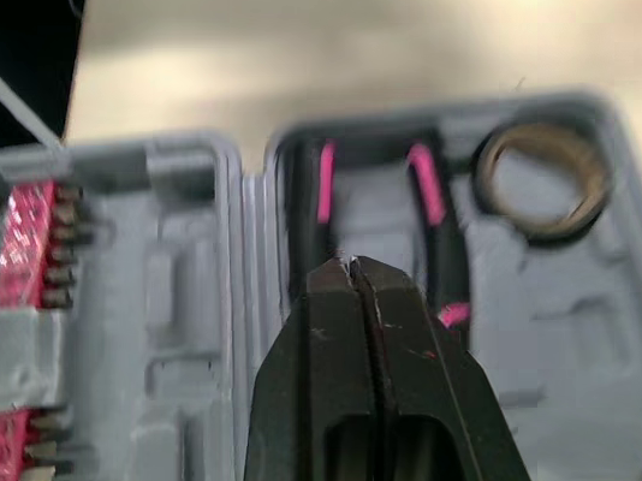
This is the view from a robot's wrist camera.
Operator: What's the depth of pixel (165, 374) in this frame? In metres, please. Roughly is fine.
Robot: around 0.15 m
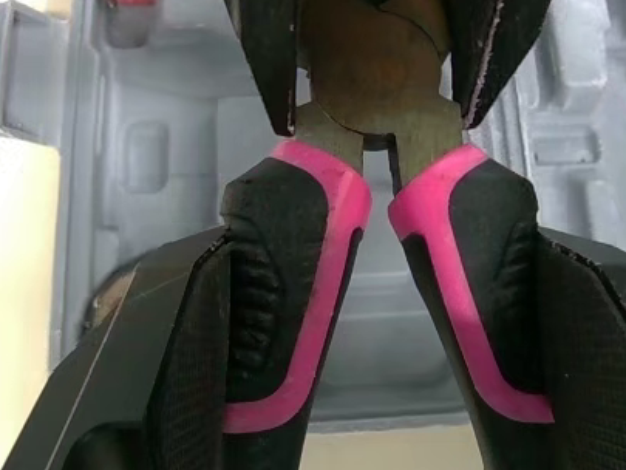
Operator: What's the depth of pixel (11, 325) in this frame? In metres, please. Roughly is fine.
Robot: around 0.18 m
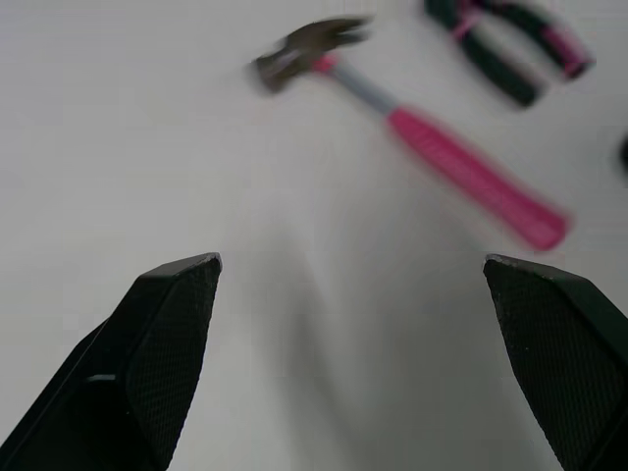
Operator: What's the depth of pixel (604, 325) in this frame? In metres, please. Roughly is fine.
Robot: around 0.06 m
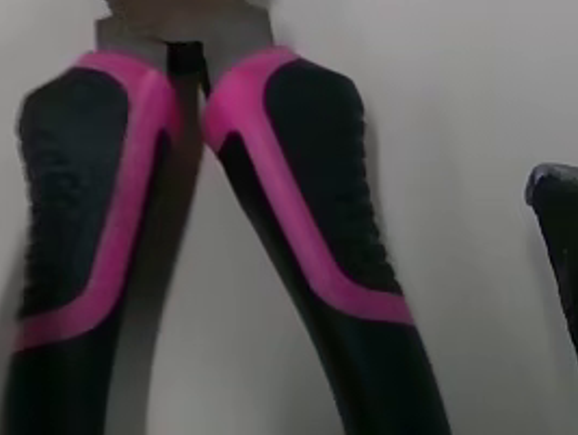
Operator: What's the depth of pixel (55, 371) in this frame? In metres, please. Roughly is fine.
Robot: around 0.10 m
